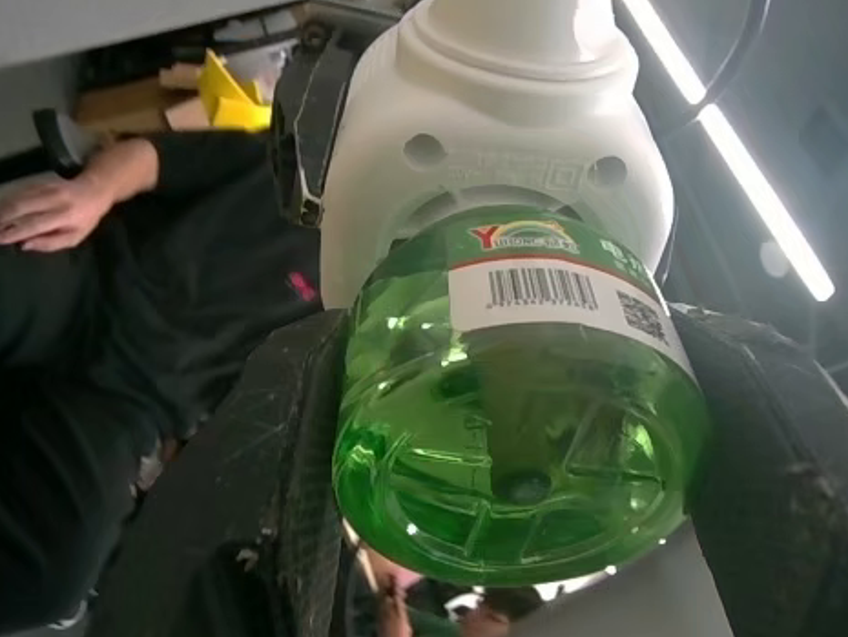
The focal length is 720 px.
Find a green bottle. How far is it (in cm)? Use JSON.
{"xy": [524, 417], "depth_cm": 7.9}
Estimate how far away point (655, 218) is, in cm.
10.8
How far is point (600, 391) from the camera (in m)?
0.072
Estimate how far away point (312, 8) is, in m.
0.183
